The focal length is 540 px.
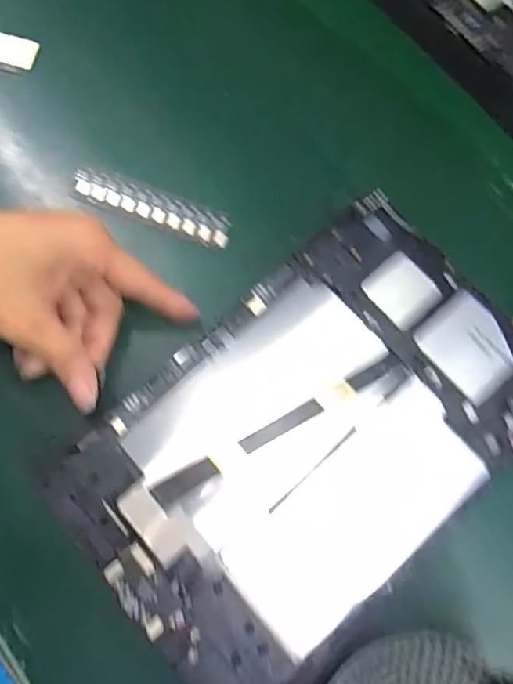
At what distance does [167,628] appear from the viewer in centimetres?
25.0

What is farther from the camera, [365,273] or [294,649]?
[365,273]

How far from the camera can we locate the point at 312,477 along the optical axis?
0.895 feet

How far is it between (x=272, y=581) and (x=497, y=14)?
1.188 feet

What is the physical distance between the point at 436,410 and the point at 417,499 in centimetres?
4.6

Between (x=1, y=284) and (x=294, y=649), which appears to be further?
(x=294, y=649)

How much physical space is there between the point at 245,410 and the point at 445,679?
0.522ft

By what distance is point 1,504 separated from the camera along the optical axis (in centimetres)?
30.0

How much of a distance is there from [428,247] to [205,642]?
22.9 centimetres

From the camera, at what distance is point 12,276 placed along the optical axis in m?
0.23

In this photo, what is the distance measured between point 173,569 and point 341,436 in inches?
4.09

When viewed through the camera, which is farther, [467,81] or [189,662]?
[467,81]

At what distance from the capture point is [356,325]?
0.961ft

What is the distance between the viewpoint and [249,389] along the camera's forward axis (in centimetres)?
27.8

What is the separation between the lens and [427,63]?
371mm

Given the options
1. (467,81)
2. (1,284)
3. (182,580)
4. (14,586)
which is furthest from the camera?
(467,81)

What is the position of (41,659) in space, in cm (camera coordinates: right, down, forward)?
(-11.9, 17.3, 28.7)

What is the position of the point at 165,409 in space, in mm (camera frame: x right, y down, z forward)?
(-48, 34, 272)

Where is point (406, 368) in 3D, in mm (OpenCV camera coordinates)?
(75, 14, 290)

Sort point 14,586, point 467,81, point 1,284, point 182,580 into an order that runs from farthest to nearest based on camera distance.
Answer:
point 467,81, point 14,586, point 182,580, point 1,284

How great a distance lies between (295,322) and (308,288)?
0.068ft

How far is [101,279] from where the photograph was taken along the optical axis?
0.885ft

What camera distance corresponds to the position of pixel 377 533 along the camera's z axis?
267mm
